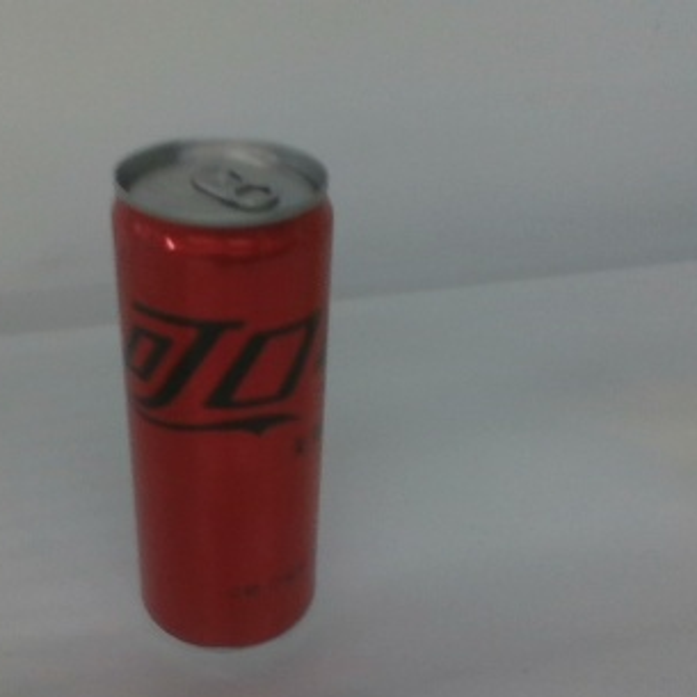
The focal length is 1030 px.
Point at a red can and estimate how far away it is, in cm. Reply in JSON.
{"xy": [220, 213], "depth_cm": 24.1}
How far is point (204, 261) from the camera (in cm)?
24.0
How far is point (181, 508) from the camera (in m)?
0.283
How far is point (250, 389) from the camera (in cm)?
26.0
